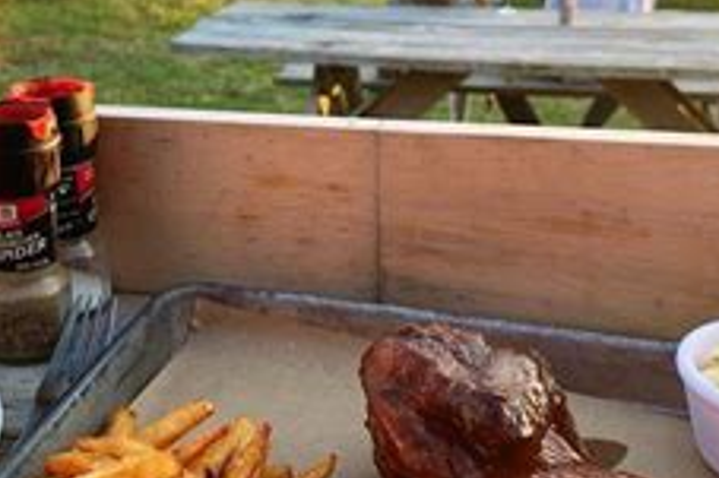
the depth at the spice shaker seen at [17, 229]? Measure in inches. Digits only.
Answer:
33.8
